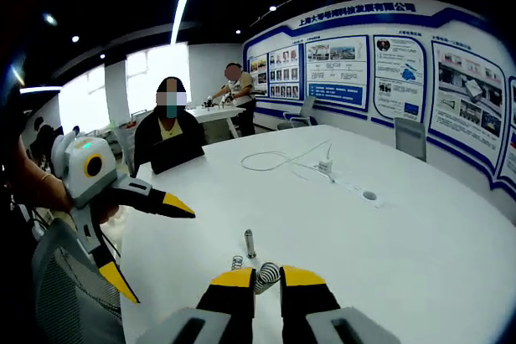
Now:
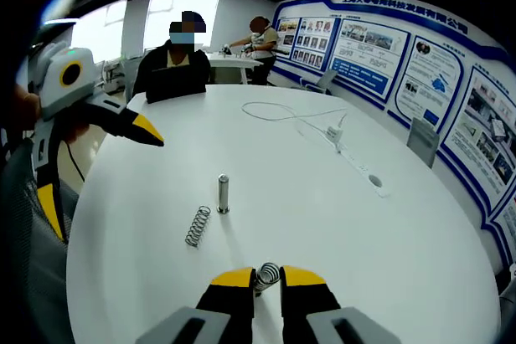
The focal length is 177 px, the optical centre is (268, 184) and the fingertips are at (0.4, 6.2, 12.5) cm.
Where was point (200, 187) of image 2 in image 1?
[230, 242]
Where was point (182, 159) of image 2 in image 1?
[207, 222]
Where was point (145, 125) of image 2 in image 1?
[175, 202]
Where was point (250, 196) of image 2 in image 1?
[270, 240]
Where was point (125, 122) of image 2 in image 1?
[155, 202]
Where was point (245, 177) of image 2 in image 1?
[263, 228]
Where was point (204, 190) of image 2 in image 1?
[234, 243]
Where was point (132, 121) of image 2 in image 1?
[162, 200]
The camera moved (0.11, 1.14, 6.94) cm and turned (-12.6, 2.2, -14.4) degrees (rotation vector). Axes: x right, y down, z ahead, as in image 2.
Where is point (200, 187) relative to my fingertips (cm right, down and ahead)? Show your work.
Same point in image 1: (230, 242)
Lens distortion: small
Without the rotation = (230, 242) rotated by (12.6, -2.2, 14.4) degrees = (216, 190)
Shift in x = 216 - 200 = 16 px
Pixels from centre = 216 - 268 = -52 px
Depth = (focal length · move right - pixels from centre · move ahead) / shift = (177 · 0.11 - (-52) · 6.94) / 16 = (19.47 - (-360.88)) / 16 = 380.35 / 16 = 23.8 cm
Right of the camera ≈ -9.7 cm
Down from the camera ≈ 0.5 cm
Offset = (right, down, depth) - fingertips = (-9.7, 0.5, 23.8) - (0.4, 6.2, 12.5) = (-10.1, -5.7, 11.3) cm
Between the fingers? no
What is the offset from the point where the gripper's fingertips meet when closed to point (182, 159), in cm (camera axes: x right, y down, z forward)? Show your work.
Same point in image 1: (207, 222)
Lens distortion: too large to triangulate
Estimated depth ≈ 28.4 cm
Right of the camera ≈ -15.3 cm
Down from the camera ≈ -4.4 cm
Offset = (right, down, depth) - fingertips = (-15.3, -4.4, 28.4) - (0.4, 6.2, 12.5) = (-15.7, -10.6, 15.9) cm
Between the fingers? no
